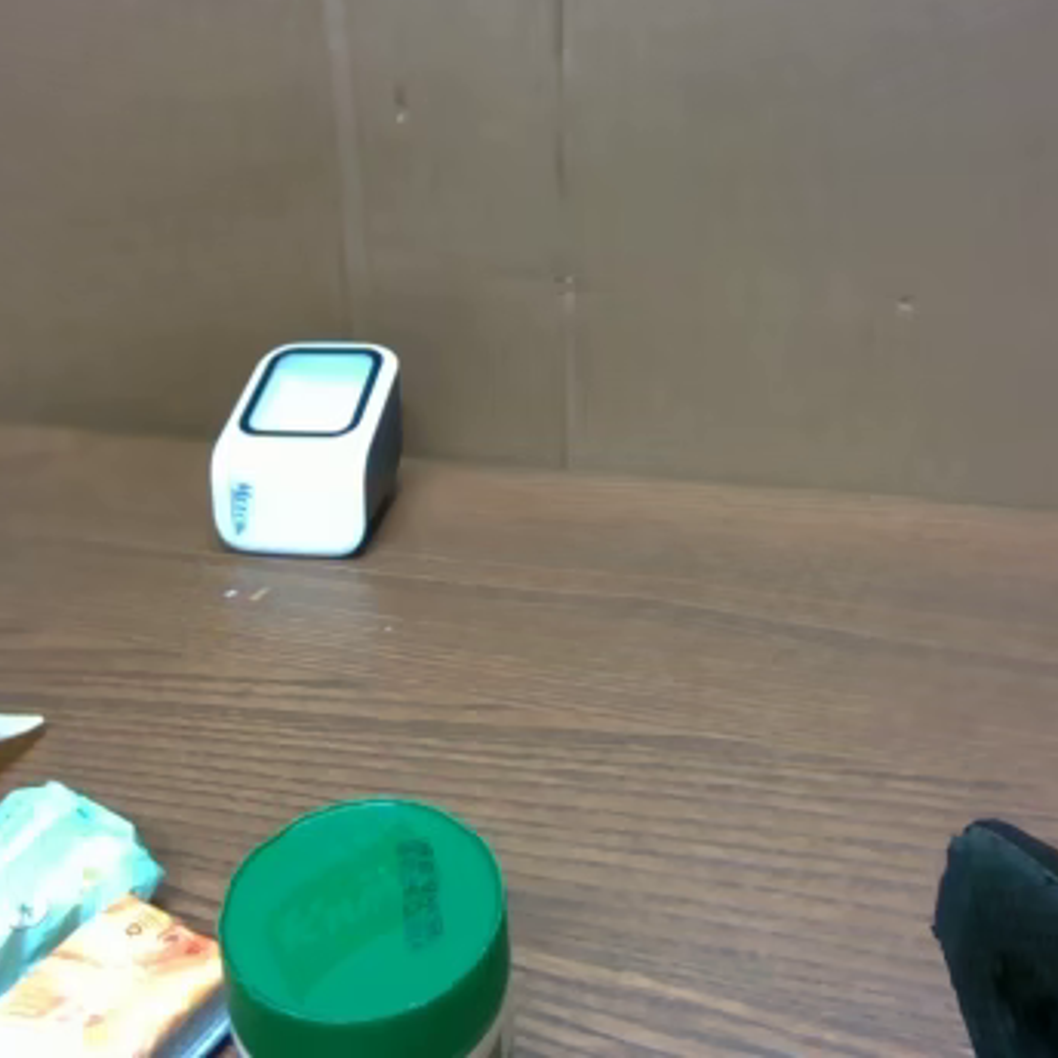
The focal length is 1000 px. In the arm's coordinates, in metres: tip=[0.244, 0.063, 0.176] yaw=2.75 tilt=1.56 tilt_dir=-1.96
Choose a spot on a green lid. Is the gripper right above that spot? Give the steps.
Green lid: pixel (364, 936)
Going straight down, the gripper lands: below the picture
Gap right in the picture ≈ -0.028 m
Gap up in the picture ≈ 0.087 m
Picture right, in the arm's axes = (cos(yaw), sin(yaw)) = (cos(2.75), sin(2.75)) = (-0.924, 0.382)
Picture up, in the arm's axes = (-sin(yaw), cos(yaw)) = (-0.382, -0.924)
Move = gap right * picture right + gap up * picture up = -0.028 * (-0.924, 0.382) + 0.087 * (-0.382, -0.924) = (-0.007, -0.091) m
New position = tip + move = (0.244, 0.063) + (-0.007, -0.091) = (0.237, -0.028) m
Distance to move = sqrt((-0.007)^2 + (-0.091)^2) = 0.091 m
Lined up (within 0.02 m)? 0.091 >= 0.02, so no
